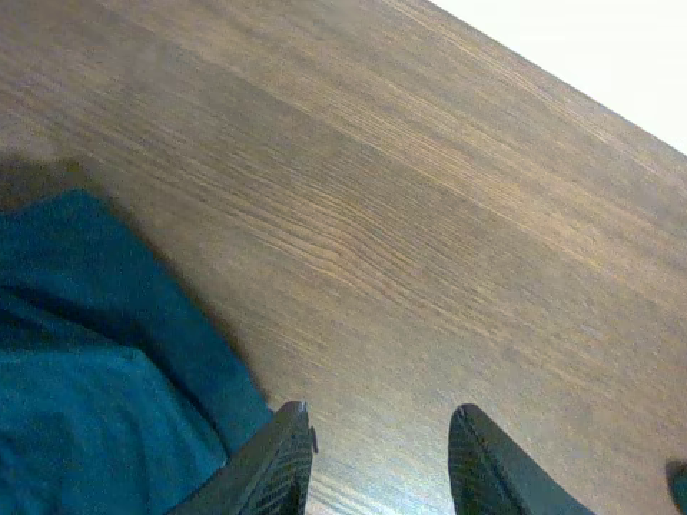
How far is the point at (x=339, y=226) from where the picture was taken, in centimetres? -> 35.7 cm.
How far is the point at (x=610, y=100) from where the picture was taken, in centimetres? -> 40.0 cm.
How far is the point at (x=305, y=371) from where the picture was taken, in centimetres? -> 33.7 cm.
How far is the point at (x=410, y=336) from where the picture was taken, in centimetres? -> 35.1 cm.
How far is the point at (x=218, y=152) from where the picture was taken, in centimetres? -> 35.3 cm.
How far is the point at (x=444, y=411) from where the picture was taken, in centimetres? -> 34.6 cm.
